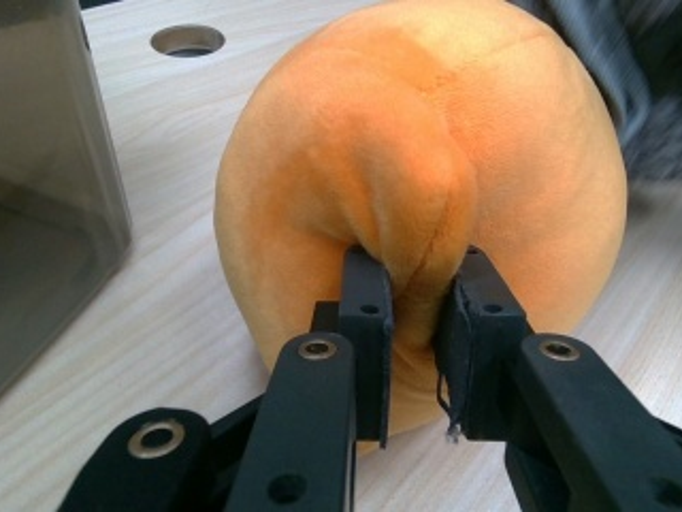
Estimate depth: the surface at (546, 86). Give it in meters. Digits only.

0.092

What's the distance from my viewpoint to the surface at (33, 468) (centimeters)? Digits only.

14.7

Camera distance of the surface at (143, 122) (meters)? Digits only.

0.264

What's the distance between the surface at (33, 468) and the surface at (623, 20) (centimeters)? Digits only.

25.4

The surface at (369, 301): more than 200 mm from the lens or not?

No.

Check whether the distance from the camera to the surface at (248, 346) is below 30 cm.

Yes.

